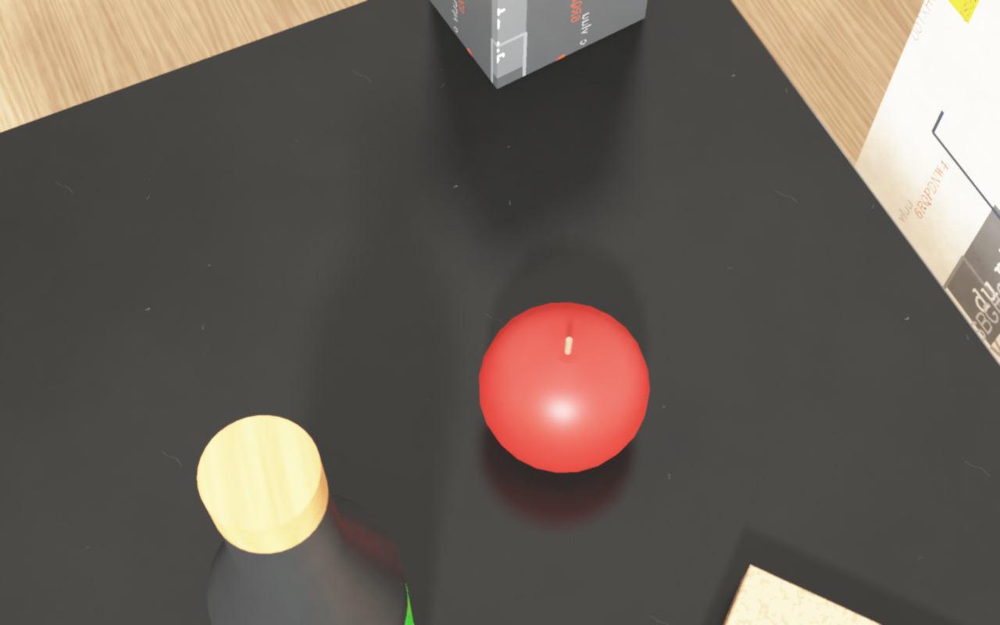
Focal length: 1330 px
What depth would a depth sensor at the camera report for the bottle at pixel <292, 536>? Round it. Don't use digits.
Answer:
thirty-three centimetres
Straight-line distance, the point at <981, 233> to the bottle at pixel <292, 536>? Round it. Don't use digits.
Answer:
eighty-four centimetres
Would you say the point at <279, 498> is behind the point at <500, 315>, depth-wise, from the camera's view? Write 1 for yes and 0 for no.
Answer:
0
From where the camera stands, is the point at <547, 415> or the point at <981, 233> closer?
Answer:
the point at <547, 415>
